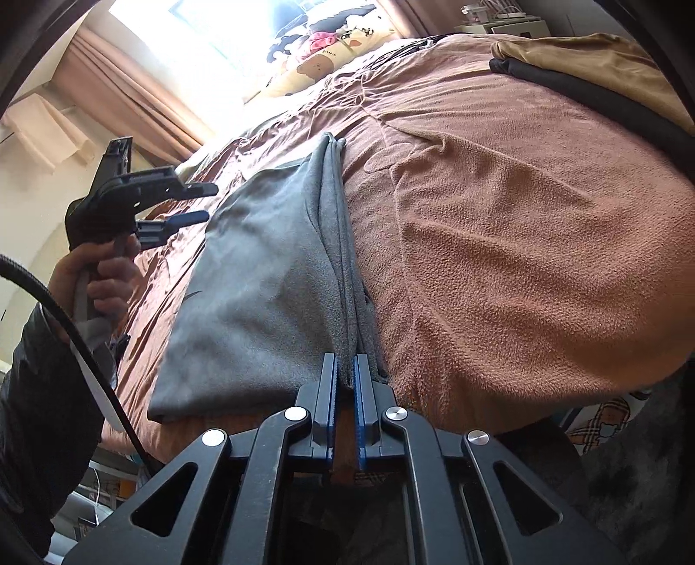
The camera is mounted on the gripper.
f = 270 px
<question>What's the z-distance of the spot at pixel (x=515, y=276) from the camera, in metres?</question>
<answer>I'd say 0.13 metres.</answer>
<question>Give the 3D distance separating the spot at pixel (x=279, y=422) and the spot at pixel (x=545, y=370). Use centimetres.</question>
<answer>I get 12 centimetres.</answer>
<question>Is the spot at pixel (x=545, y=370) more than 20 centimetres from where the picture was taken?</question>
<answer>no</answer>
